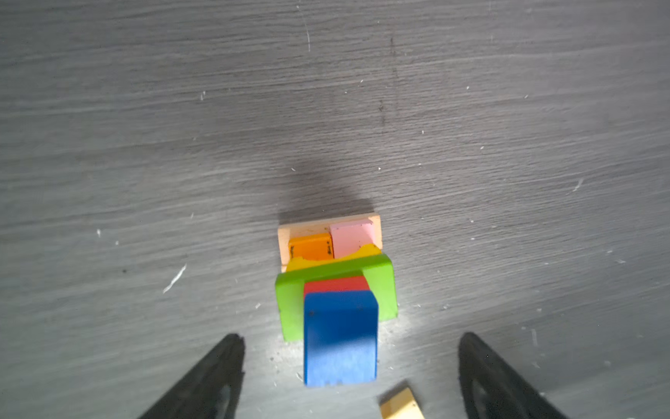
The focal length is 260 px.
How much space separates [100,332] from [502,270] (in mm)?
318

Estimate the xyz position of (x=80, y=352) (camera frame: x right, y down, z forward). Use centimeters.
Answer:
(-17.9, 9.4, 19.4)

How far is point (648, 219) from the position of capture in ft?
0.764

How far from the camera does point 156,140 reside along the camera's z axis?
181mm

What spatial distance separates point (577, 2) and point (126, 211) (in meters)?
0.383

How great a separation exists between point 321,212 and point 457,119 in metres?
0.129

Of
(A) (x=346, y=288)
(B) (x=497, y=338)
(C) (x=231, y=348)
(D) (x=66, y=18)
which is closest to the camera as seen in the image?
(C) (x=231, y=348)

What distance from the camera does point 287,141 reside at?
190mm

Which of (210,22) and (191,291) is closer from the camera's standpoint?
(210,22)

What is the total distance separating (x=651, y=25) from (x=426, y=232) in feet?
0.879

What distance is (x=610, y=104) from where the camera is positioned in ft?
0.704

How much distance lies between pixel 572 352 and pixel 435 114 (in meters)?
0.254

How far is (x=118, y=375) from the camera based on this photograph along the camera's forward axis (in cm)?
19.9

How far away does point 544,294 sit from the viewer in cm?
23.0

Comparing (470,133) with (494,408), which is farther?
(470,133)

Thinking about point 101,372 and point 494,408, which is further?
point 101,372

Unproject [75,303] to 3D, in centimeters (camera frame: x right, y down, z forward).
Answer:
(-17.9, 6.0, 18.9)

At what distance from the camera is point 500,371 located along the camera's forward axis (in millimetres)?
73

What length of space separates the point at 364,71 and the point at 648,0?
0.873 ft

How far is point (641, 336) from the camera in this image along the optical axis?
9.74 inches

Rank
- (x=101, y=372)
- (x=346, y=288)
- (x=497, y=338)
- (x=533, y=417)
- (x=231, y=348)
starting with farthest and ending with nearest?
1. (x=497, y=338)
2. (x=101, y=372)
3. (x=346, y=288)
4. (x=231, y=348)
5. (x=533, y=417)

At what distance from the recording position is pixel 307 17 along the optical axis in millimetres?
181

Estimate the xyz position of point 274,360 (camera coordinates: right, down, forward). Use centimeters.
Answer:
(-4.7, 11.2, 21.0)
